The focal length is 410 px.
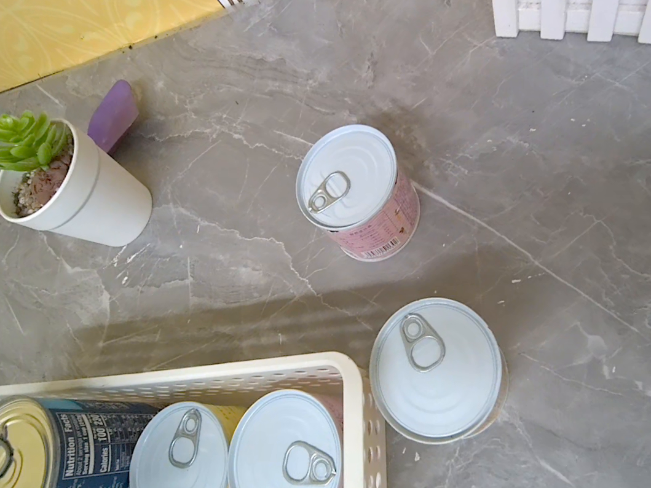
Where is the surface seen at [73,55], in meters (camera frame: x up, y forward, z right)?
(0.231, 0.638, -0.329)

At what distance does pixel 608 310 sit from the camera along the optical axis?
9.63 inches

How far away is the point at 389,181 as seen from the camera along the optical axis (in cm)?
27.8

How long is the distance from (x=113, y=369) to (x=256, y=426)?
0.21 metres

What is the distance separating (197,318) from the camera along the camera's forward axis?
39.0 centimetres

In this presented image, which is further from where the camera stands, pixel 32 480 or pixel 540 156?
pixel 540 156

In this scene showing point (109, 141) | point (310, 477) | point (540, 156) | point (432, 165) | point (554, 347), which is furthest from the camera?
point (109, 141)

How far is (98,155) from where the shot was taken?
0.41 metres

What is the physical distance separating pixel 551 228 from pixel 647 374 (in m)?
0.11

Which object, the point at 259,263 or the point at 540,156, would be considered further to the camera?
the point at 259,263

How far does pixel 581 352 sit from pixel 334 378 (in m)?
0.16

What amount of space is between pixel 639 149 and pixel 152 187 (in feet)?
1.48

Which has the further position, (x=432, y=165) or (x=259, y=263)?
(x=259, y=263)

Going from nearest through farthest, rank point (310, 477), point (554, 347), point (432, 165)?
point (310, 477) < point (554, 347) < point (432, 165)

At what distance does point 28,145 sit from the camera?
384 millimetres

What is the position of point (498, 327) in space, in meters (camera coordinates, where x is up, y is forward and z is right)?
(-0.054, 0.272, 0.122)

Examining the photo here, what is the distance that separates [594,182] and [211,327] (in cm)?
32.8

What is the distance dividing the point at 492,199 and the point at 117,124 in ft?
1.35

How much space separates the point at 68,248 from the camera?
49.8 cm

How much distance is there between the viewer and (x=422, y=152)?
348 millimetres

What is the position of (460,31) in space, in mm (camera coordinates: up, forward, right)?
(177, 375, 124)

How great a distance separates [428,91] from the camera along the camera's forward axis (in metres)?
0.37

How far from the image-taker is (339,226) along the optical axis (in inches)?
11.18
